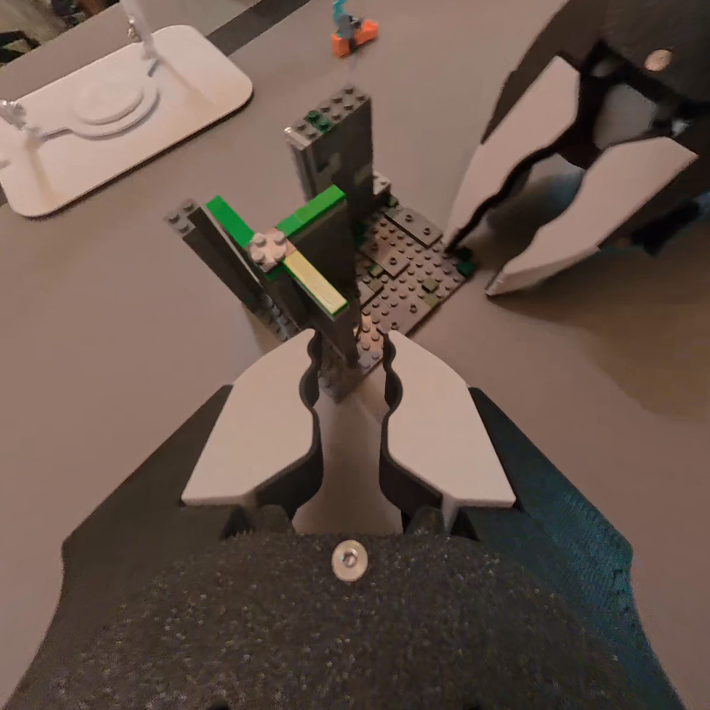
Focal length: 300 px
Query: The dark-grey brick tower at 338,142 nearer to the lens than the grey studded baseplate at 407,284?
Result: yes
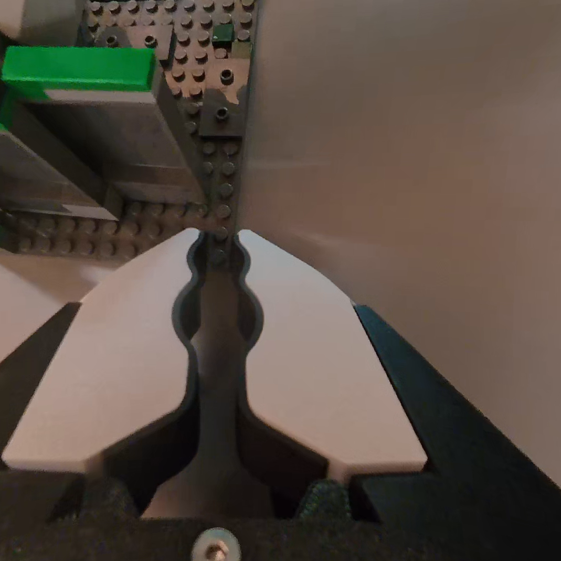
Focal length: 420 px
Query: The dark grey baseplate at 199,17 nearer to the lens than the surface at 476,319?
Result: no
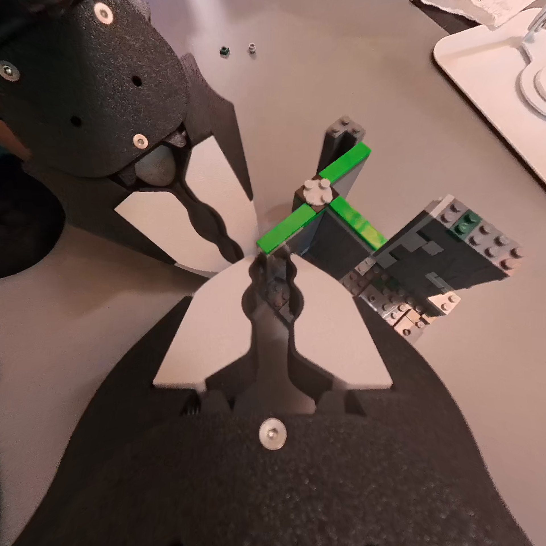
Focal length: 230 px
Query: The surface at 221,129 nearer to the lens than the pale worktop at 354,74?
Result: yes
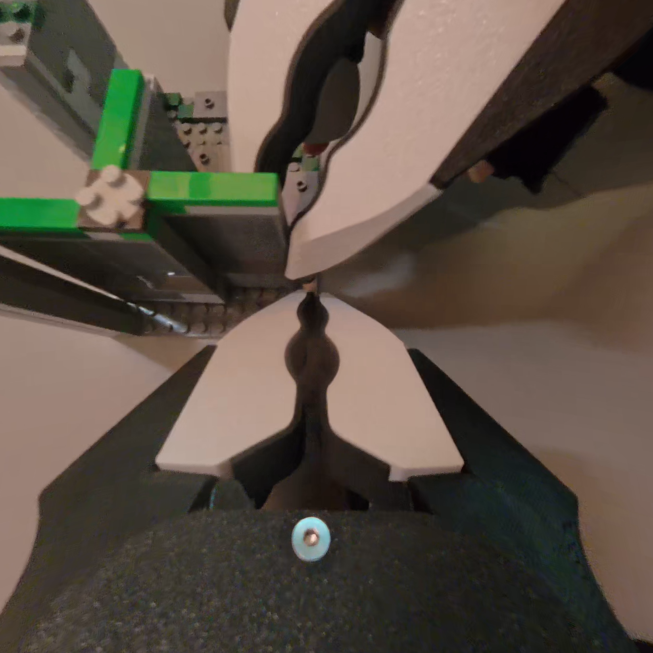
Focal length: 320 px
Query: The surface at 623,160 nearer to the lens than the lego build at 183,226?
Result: no
